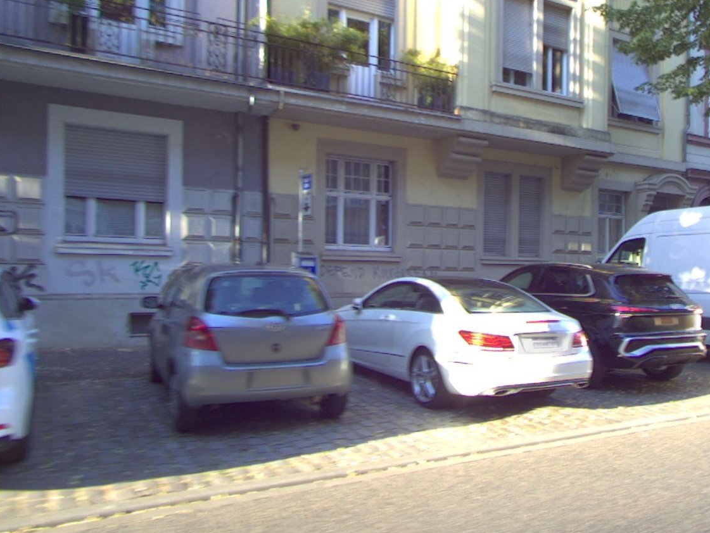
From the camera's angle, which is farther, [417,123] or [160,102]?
[417,123]

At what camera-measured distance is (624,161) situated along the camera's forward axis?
16.2 metres

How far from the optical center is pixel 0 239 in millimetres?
10260

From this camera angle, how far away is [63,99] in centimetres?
1066

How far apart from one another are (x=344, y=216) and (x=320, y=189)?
1153 mm

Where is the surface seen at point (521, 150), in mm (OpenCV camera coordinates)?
(4058, -2711, 14881)

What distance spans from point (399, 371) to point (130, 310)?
5.82 metres

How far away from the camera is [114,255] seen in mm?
10995

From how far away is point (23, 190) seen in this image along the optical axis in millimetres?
10357

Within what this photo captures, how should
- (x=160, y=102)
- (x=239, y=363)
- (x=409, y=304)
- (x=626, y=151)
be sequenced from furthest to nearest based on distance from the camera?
(x=626, y=151), (x=160, y=102), (x=409, y=304), (x=239, y=363)

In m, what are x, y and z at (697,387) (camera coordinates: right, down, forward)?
(4.46, 1.52, 7.78)

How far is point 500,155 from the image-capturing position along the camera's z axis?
47.8 feet

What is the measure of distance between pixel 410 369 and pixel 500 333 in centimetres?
131

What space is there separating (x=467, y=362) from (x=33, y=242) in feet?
25.2

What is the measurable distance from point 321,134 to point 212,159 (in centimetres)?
223

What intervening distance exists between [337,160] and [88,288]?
5.22 m

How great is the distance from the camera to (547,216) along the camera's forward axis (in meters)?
15.2

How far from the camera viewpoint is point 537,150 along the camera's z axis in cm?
1501

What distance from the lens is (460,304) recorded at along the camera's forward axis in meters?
6.61

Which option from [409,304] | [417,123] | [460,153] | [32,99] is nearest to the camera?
[409,304]

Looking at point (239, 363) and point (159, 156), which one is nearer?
point (239, 363)

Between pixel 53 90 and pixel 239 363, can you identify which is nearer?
pixel 239 363

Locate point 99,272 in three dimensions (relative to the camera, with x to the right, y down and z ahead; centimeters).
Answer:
(-427, 10, 1089)
